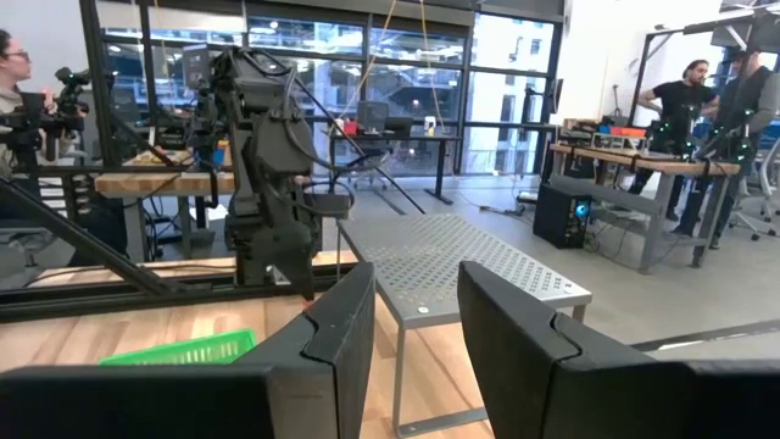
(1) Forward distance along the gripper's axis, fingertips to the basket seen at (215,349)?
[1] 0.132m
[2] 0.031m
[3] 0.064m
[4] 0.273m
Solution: 4
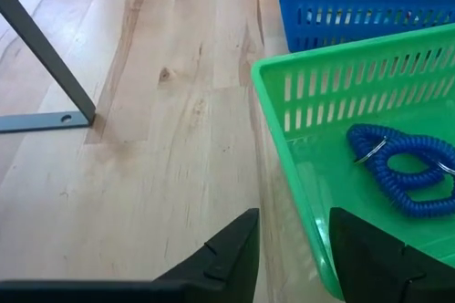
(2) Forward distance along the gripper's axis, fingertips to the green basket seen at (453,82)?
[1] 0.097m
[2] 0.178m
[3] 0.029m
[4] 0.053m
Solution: 1
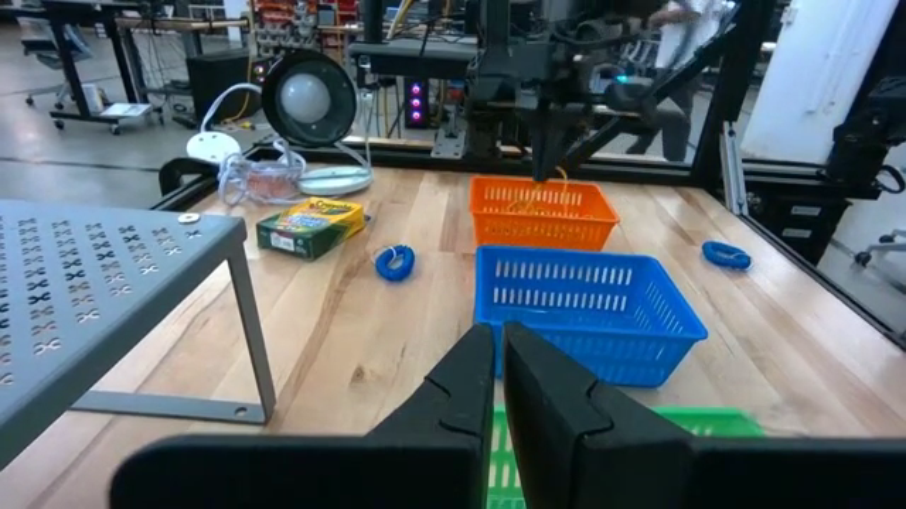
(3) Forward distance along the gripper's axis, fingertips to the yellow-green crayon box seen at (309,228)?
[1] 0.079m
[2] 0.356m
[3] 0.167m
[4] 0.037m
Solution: 2
